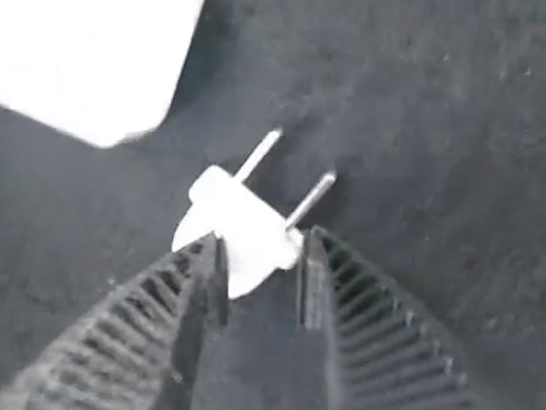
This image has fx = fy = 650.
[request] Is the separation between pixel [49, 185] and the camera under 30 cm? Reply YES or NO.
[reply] YES
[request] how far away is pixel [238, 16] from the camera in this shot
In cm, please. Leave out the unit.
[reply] 12.0
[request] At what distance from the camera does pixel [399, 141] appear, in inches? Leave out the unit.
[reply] 4.8
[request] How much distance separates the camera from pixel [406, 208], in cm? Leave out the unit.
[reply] 12.4
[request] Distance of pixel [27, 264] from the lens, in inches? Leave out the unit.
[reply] 5.4
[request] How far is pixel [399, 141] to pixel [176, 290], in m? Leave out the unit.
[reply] 0.049
